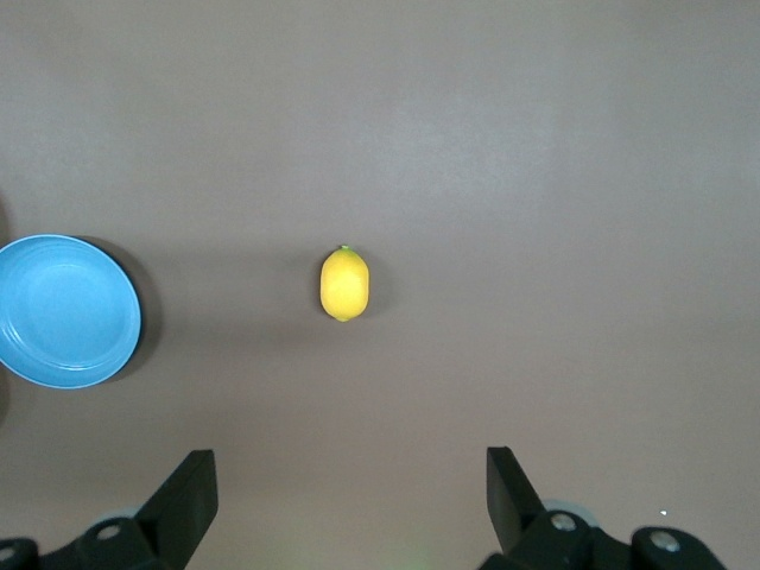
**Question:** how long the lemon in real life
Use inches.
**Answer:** ~3.6 in

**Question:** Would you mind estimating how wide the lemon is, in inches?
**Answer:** ~2.2 in

